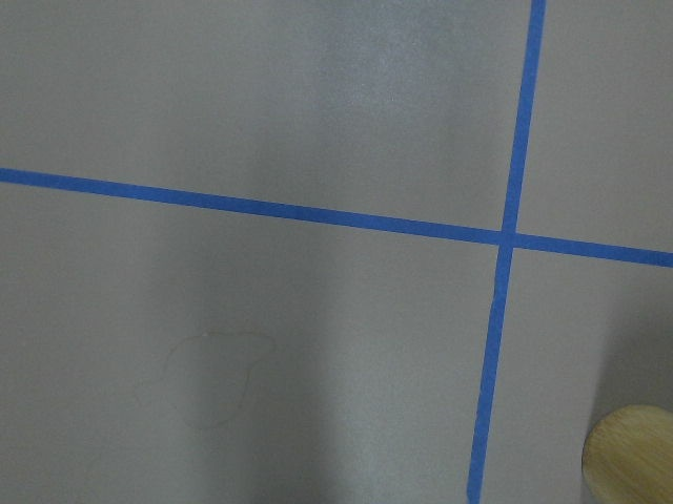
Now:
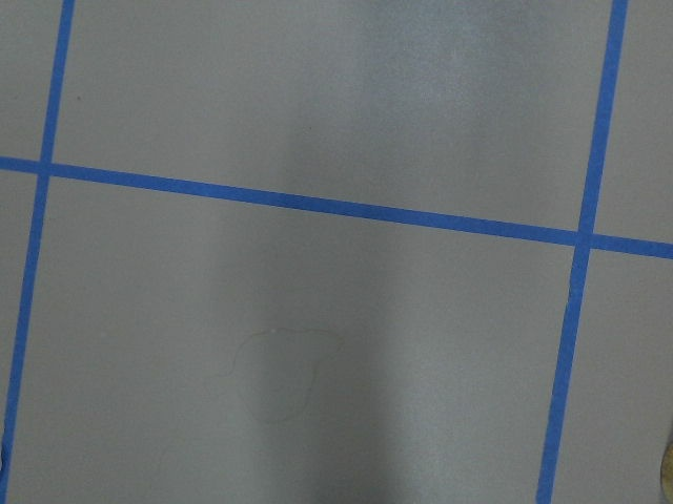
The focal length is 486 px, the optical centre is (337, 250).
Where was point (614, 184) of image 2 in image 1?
[534, 185]
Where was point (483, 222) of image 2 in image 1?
[412, 222]
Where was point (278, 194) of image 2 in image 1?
[208, 196]
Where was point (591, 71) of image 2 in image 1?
[512, 78]
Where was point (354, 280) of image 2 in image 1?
[287, 282]
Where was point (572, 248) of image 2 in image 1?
[496, 247]
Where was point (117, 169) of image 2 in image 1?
[38, 170]
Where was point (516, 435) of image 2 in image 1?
[447, 430]
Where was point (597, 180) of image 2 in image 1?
[519, 181]
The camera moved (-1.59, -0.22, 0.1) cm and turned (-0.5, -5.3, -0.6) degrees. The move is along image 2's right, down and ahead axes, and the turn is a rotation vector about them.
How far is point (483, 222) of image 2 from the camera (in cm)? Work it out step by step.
Match in image 1: (412, 222)
Lens distortion: small
Without the rotation = (412, 222) rotated by (0.5, 5.3, 0.6) degrees = (459, 218)
Shift in x = 459 − 483 = -24 px
Pixels from centre = 459 − 337 = 122 px
Depth = (focal length × move right − pixels from centre × move ahead) / shift = (486 × (-1.59) − 122 × 0.1) / (-24) = (-772.74 − 12.2) / (-24) = -784.94 / (-24) = 32.7 cm
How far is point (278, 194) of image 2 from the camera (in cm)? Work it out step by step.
Match in image 1: (208, 196)
Lens distortion: small
Without the rotation = (208, 196) rotated by (0.5, 5.3, 0.6) degrees = (256, 192)
Shift in x = 256 − 278 = -22 px
Pixels from centre = 256 − 337 = -81 px
Depth = (focal length × move right − pixels from centre × move ahead) / shift = (486 × (-1.59) − (-81) × 0.1) / (-22) = (-772.74 − (-8.1)) / (-22) = -764.64 / (-22) = 34.8 cm
